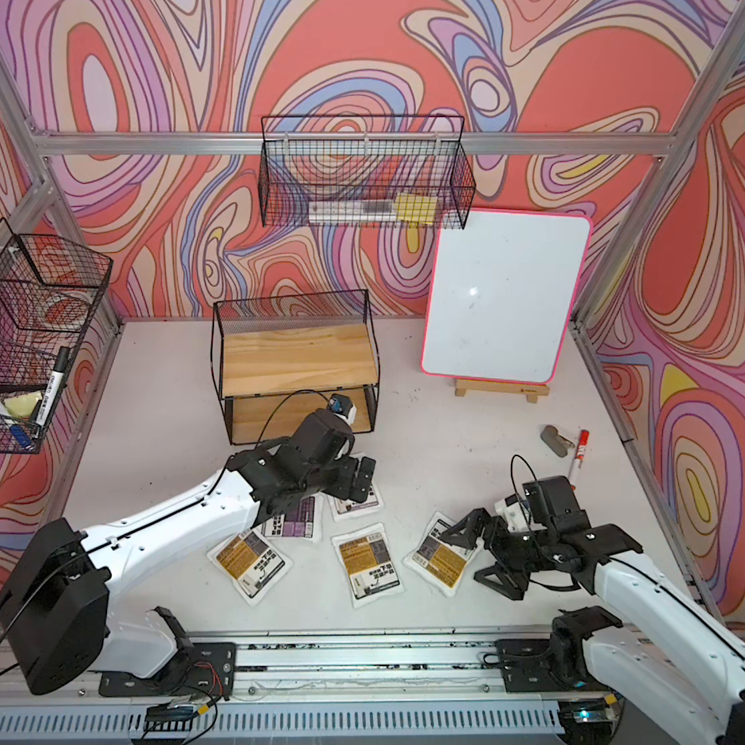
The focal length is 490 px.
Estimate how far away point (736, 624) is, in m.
0.82
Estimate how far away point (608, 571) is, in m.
0.57
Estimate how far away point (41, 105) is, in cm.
86.9
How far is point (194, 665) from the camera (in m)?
0.74
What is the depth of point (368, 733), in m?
0.71
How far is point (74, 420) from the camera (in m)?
1.08
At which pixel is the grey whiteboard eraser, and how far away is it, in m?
(550, 434), 1.001 m
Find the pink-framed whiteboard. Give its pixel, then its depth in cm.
(505, 286), 95.8 cm
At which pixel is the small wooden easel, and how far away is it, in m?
(531, 391), 1.030 m
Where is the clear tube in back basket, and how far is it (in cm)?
(329, 210), 83.1 cm
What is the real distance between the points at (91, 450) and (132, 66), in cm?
72.1
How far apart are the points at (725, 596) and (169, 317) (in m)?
1.27
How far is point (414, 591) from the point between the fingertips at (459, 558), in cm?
9.4
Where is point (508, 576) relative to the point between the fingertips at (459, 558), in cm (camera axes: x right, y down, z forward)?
5.1, -0.6, -8.5
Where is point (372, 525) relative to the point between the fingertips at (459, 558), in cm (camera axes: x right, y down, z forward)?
-13.7, -3.0, 7.2
